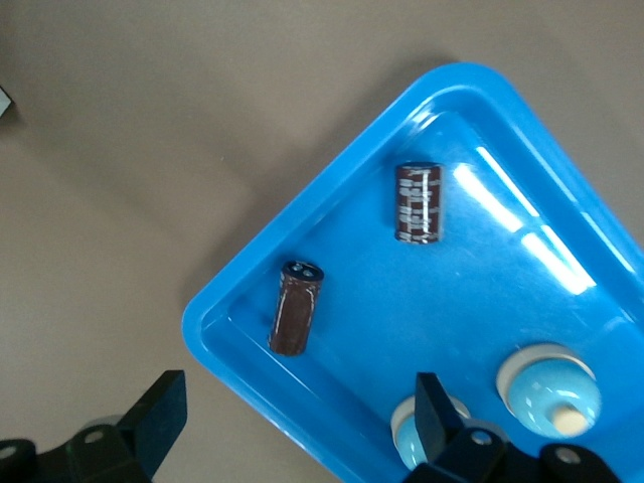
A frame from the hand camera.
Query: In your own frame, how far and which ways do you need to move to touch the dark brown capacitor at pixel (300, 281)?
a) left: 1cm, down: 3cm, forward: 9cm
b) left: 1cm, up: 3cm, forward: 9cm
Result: b) left: 1cm, up: 3cm, forward: 9cm
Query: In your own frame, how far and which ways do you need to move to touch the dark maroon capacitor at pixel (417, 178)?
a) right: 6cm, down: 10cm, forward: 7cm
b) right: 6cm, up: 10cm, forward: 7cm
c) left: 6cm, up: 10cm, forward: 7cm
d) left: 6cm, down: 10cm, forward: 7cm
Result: b) right: 6cm, up: 10cm, forward: 7cm
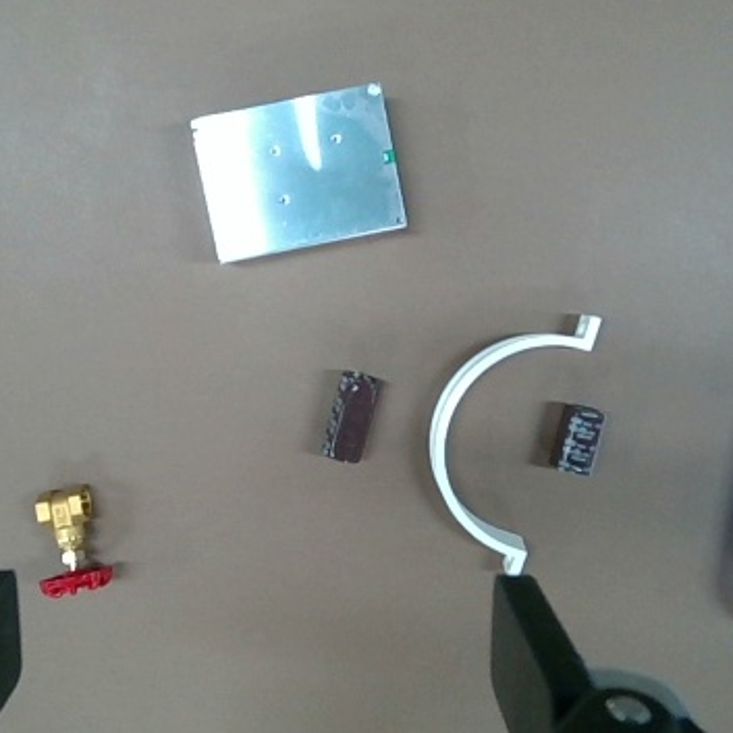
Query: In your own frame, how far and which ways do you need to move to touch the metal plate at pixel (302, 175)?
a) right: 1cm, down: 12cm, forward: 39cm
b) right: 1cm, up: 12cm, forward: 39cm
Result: b) right: 1cm, up: 12cm, forward: 39cm
